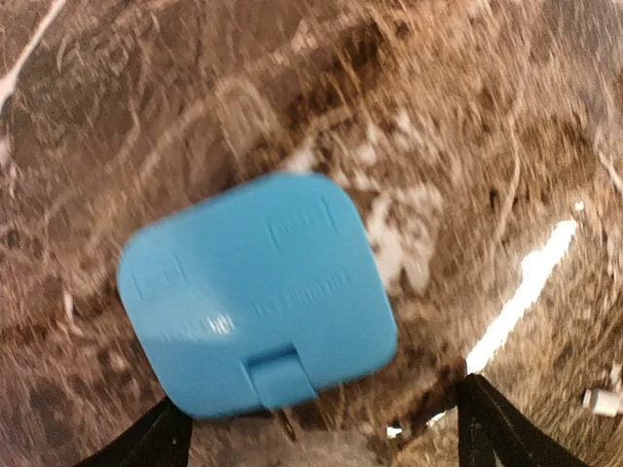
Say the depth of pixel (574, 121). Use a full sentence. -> The distance from the camera to pixel (574, 121) is 3 inches.
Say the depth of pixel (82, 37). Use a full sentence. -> The distance from the camera to pixel (82, 37) is 4 inches.
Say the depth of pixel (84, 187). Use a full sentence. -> The distance from the camera to pixel (84, 187) is 4 inches.
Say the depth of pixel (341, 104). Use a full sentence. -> The distance from the camera to pixel (341, 104) is 4 inches.
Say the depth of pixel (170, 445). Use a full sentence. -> The distance from the camera to pixel (170, 445) is 3 inches.
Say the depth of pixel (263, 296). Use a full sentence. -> The distance from the camera to pixel (263, 296) is 3 inches.
